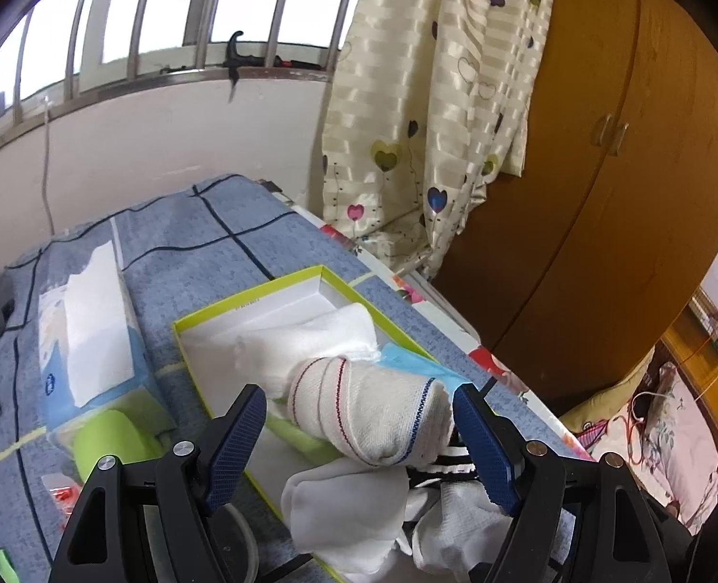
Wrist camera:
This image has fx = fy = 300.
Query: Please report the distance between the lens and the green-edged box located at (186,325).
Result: From where the picture was taken, the green-edged box located at (186,325) is about 20.1 centimetres away.
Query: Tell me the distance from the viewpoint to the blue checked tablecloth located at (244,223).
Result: The range from the camera to the blue checked tablecloth located at (244,223) is 37.7 centimetres.
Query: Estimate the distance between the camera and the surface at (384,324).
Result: Relative to the camera, the surface at (384,324) sits at a depth of 24.2 centimetres.
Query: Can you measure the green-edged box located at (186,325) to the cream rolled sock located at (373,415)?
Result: The straight-line distance between the green-edged box located at (186,325) and the cream rolled sock located at (373,415) is 16.6 centimetres.
